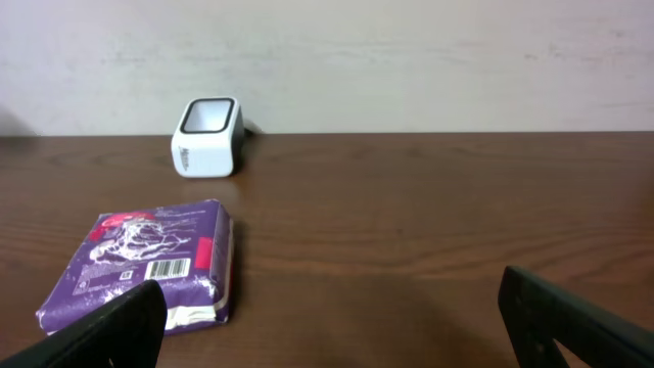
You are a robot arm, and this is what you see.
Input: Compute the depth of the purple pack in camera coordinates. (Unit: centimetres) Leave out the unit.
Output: 28.0
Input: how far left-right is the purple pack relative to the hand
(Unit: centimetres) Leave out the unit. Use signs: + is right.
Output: -13.4
